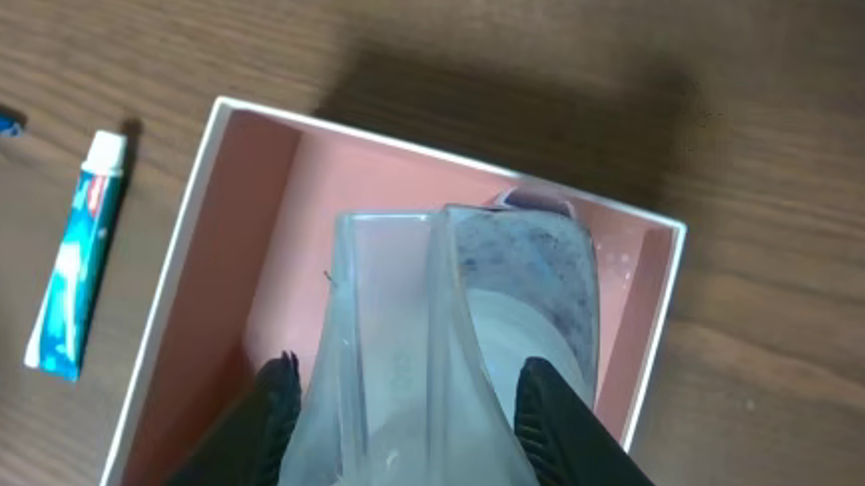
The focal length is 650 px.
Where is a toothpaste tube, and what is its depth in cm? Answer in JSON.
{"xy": [58, 339], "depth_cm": 36.7}
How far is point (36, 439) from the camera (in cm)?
37.7
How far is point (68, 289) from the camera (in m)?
0.362
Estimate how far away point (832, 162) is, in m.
0.297
